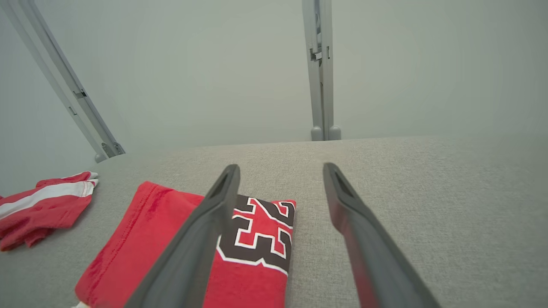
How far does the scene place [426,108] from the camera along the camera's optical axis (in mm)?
654

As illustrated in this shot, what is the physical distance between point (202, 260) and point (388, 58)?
72.2 cm

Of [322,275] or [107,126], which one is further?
[107,126]

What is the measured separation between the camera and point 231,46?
0.691 m

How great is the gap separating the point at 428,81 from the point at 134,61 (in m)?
1.015

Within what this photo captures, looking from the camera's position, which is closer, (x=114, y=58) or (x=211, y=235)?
(x=211, y=235)

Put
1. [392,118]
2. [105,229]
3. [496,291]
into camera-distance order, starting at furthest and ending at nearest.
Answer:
[392,118] → [105,229] → [496,291]

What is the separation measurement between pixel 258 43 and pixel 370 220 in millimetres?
707

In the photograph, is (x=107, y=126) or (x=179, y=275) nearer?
(x=179, y=275)

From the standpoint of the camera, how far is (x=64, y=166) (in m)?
0.783

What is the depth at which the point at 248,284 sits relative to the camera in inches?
6.84

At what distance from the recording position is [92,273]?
21.1 centimetres

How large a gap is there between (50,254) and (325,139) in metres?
0.758

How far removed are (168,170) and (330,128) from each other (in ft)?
1.828

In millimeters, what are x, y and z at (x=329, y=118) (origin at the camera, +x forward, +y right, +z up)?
(751, 199, 122)

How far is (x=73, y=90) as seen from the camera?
86.9 cm

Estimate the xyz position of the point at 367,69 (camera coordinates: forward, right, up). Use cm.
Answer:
(63.9, 28.3, 25.4)

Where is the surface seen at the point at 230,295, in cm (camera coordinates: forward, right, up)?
(17.3, -3.6, -11.8)

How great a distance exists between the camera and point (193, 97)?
0.821 metres

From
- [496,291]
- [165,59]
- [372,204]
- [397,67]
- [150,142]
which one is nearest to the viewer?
[496,291]

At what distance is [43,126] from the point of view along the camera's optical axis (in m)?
0.722

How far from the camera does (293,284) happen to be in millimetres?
202

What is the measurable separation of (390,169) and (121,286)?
359 millimetres
